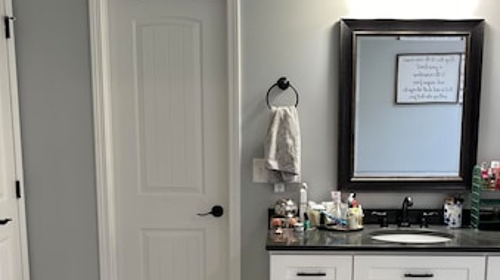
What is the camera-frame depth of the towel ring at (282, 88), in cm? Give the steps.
Edges: (265, 95), (299, 94)
True size across the view ≈ 17.7 cm
Size in pixels = √((299 − 265)² + (95 − 94)²) = 34 px
Focal length ≈ 690 px
Distance from the camera = focal length × true size / size in pixels = 690 × 17.7 / 34 = 359.2 cm
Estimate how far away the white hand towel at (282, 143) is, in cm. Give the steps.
Edges: (282, 105), (282, 179)
True size across the view ≈ 37.0 cm
Size in pixels = 179 − 105 = 74 px
Distance from the camera = focal length × true size / size in pixels = 690 × 37.0 / 74 = 345.0 cm
